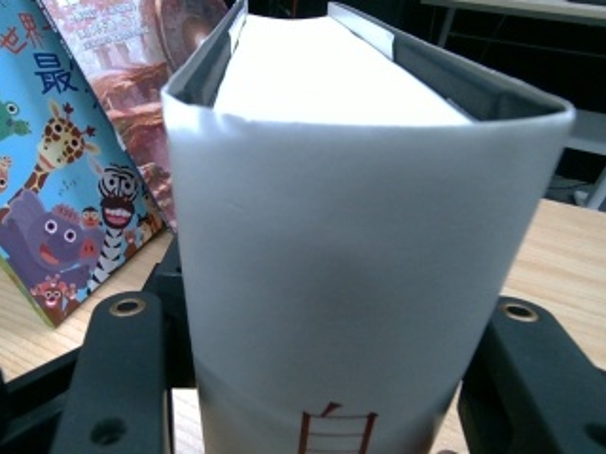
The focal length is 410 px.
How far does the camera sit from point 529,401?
0.192ft

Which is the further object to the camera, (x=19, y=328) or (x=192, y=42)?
(x=192, y=42)

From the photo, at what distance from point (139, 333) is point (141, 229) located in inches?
11.68

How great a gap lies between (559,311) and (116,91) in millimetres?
373

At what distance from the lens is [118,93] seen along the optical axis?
0.872ft

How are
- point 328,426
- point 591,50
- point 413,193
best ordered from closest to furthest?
1. point 413,193
2. point 328,426
3. point 591,50

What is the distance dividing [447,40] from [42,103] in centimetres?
174.8

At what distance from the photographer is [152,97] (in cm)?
28.7

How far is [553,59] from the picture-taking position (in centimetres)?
164.4

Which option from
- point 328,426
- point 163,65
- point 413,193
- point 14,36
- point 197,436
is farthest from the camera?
point 163,65

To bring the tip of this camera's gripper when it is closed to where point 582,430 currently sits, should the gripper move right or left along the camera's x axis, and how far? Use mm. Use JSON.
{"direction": "right", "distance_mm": 36}

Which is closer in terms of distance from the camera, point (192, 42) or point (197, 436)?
point (197, 436)

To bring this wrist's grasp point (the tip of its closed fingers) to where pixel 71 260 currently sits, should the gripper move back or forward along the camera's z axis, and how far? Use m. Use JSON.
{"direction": "forward", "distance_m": 0.167}

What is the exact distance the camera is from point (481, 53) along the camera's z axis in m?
1.721

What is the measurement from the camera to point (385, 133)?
0.040m

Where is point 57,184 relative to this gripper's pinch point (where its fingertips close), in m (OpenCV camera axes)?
(-0.170, -0.036, 0.159)

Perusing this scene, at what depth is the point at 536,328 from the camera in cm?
7.3

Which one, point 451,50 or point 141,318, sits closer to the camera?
point 141,318

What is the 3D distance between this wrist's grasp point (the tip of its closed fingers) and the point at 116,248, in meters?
0.251

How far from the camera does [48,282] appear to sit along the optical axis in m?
0.264

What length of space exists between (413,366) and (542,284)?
0.365m

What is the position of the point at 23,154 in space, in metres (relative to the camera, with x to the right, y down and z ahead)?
(-0.182, -0.048, 0.251)

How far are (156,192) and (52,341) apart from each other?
0.405ft

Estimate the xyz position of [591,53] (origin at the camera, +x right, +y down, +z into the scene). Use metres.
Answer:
(1.044, -0.631, 1.593)

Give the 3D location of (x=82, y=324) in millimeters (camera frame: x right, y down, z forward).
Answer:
(-156, 69, 276)

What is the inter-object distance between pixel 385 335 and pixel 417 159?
0.080 ft

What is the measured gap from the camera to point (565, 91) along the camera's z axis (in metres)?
1.686
